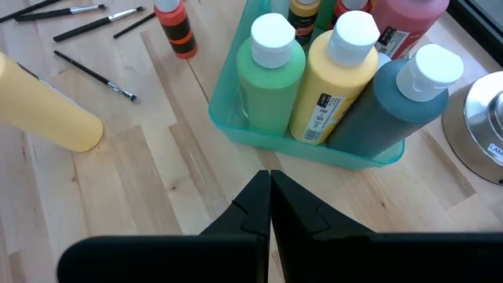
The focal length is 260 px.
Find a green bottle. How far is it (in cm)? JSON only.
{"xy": [271, 56], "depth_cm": 15.6}
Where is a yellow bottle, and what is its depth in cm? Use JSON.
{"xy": [343, 58], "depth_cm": 16.4}
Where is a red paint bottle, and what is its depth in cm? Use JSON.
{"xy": [168, 11], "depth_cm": 26.9}
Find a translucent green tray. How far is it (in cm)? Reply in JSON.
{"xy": [225, 110], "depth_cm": 29.7}
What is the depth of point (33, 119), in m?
0.224
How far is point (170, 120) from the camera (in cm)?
31.6
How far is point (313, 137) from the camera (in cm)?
26.0
